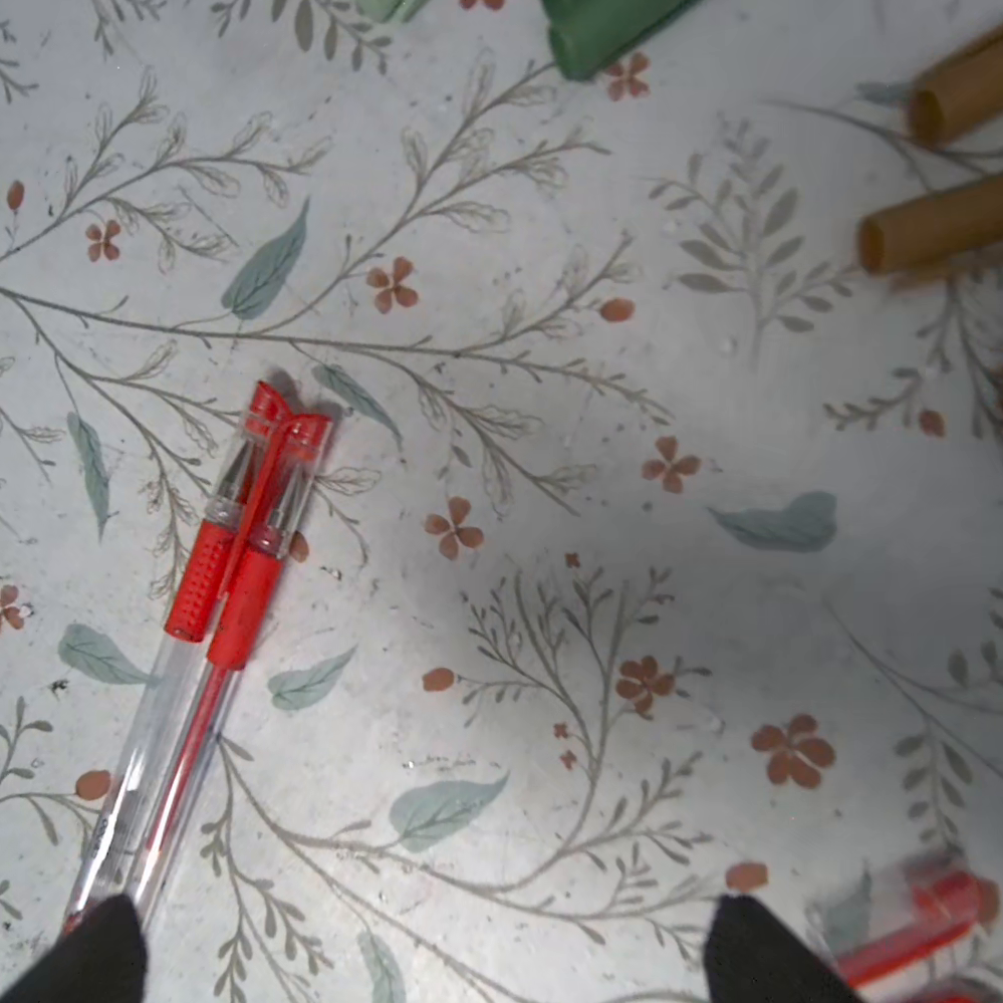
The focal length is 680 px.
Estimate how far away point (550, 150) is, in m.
0.173
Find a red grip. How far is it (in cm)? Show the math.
Pixel: (197, 594)
Edge pixels: (181, 638), (221, 526)
Span in the image = √((221 − 181)² + (638 − 526)²) = 119 px
Physical span ≈ 2.9 cm
Depth = focal length × physical span ÷ span in the image = 680 × 2.9 ÷ 119 = 16.6 cm
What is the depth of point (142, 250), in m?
0.191
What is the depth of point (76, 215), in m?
0.195
